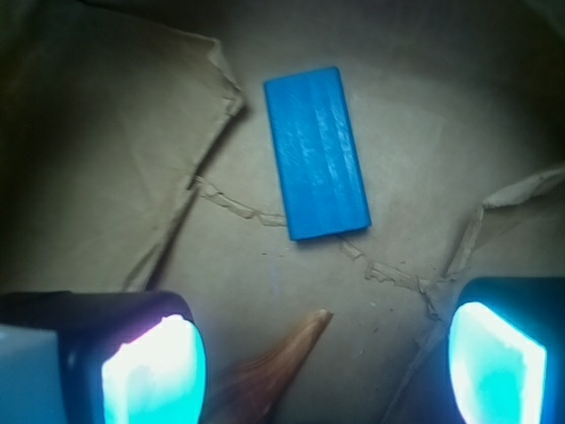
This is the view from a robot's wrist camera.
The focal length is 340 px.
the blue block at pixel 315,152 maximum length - 6.1 centimeters.
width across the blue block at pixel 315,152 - 2.9 centimeters.
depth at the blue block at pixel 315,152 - 11.9 centimeters.
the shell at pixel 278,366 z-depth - 12.2 centimeters.
